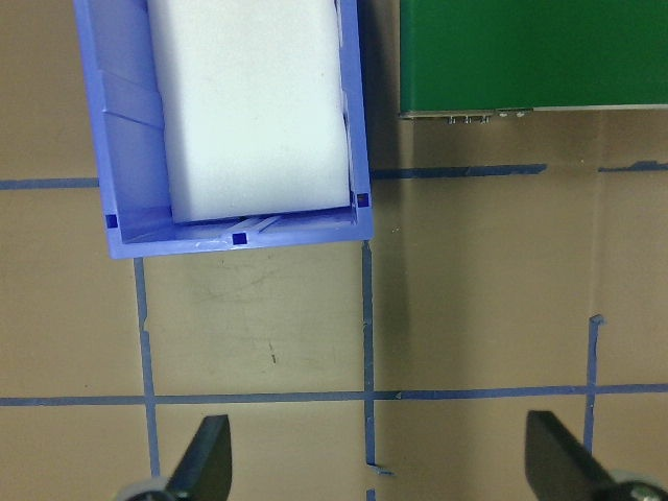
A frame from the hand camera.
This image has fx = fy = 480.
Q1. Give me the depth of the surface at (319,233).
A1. 36.6 centimeters

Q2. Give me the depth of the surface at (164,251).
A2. 37.0 centimeters

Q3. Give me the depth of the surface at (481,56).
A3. 41.3 centimeters

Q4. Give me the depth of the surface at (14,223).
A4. 51.6 centimeters

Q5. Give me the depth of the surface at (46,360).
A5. 54.1 centimeters

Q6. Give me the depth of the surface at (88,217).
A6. 51.3 centimeters

